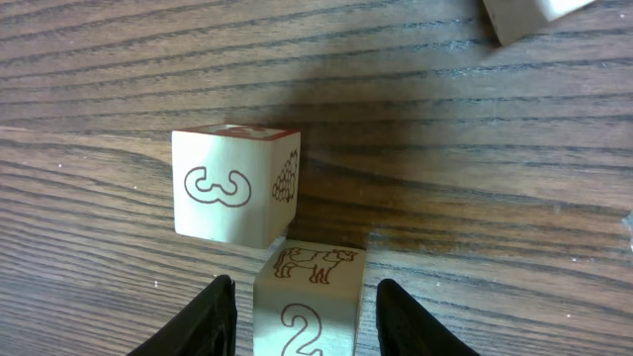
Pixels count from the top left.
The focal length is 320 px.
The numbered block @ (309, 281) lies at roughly 3.7 in from the camera.
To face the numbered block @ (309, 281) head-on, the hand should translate 0.0 in left and 0.2 in up.
